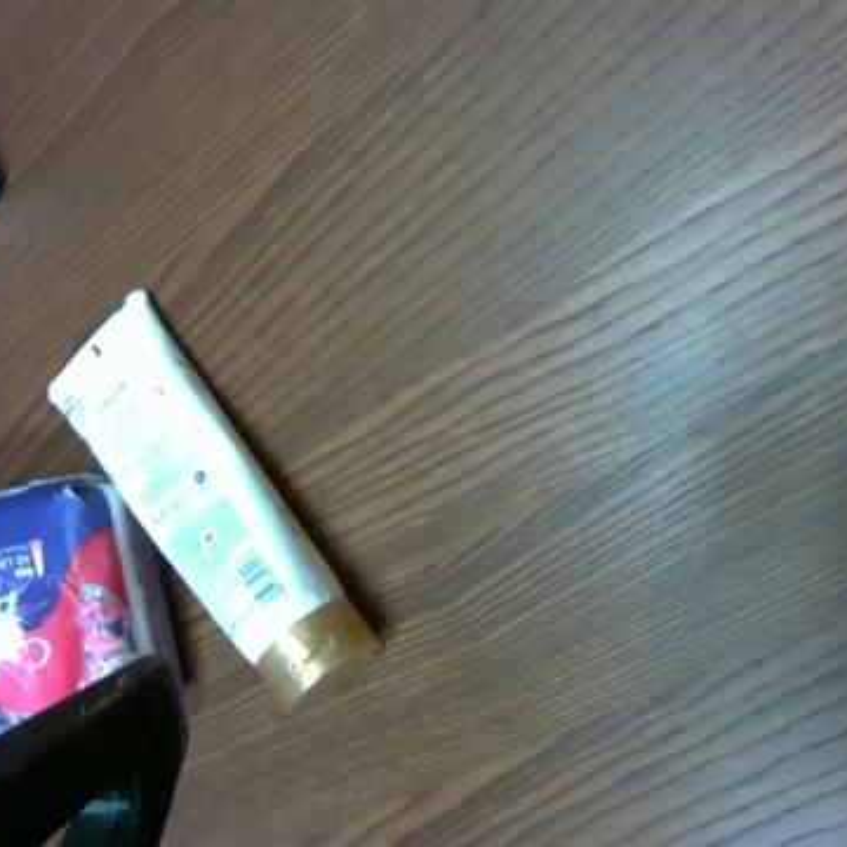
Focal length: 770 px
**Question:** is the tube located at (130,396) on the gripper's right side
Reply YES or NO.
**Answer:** NO.

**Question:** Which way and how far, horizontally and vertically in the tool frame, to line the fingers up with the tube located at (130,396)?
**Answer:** 193 millimeters to the left, then 70 millimeters down.

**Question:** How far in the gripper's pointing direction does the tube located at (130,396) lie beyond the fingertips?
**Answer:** 263 millimeters.

